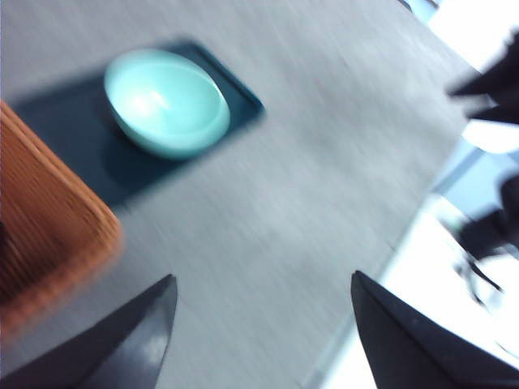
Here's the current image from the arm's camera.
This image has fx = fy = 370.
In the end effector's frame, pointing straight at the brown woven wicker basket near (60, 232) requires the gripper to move down.
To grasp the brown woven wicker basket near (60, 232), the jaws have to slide left.
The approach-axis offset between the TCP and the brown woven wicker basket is 0.184 metres.
